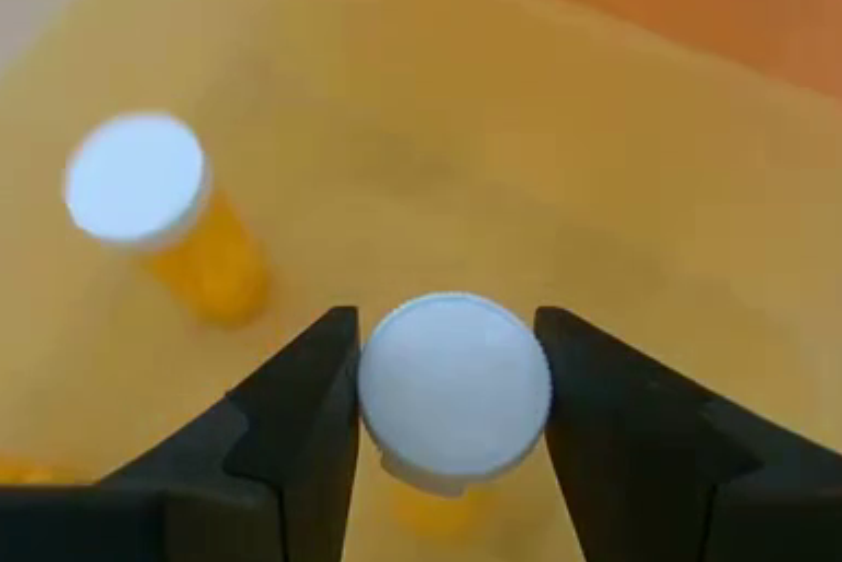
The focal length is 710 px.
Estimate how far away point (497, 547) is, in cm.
15.4
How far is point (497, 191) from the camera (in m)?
0.190
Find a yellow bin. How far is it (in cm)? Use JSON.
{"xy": [731, 256], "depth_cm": 17.8}
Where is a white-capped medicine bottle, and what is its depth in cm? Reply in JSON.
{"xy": [449, 392], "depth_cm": 9.3}
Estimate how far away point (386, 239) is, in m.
0.187
